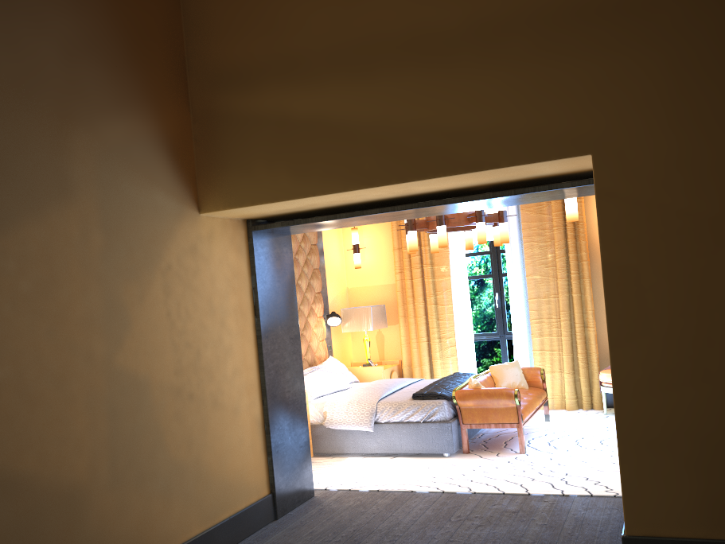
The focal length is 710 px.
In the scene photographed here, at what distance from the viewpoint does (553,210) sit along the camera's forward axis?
8241 mm

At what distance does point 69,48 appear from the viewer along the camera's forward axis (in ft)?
12.4

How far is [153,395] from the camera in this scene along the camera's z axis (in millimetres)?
4085

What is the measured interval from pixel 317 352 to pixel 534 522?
430 centimetres

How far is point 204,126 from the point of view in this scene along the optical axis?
15.3ft

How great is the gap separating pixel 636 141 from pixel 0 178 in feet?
10.1

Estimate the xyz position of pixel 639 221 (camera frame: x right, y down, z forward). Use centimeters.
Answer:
(142, -26, 360)

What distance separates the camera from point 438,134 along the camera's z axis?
4.02 meters

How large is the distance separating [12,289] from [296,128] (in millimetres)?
1893

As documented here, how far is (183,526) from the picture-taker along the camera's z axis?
4206 mm

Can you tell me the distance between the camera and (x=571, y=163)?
391cm

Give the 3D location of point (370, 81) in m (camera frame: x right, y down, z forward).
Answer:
(0.05, -1.12, 4.19)

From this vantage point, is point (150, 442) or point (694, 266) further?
point (150, 442)

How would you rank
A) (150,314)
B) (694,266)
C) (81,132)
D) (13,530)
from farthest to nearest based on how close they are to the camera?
(150,314)
(81,132)
(694,266)
(13,530)

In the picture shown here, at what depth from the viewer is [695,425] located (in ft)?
11.5

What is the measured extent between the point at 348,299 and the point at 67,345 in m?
6.12

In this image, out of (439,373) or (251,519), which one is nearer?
(251,519)

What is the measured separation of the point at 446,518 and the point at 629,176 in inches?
102

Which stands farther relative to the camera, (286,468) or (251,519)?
(286,468)

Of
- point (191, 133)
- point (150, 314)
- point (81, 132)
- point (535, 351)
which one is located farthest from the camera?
point (535, 351)

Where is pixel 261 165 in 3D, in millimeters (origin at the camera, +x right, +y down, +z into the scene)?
(-636, -673, 4487)

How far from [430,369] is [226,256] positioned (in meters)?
4.58

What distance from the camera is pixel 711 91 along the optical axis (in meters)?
3.46
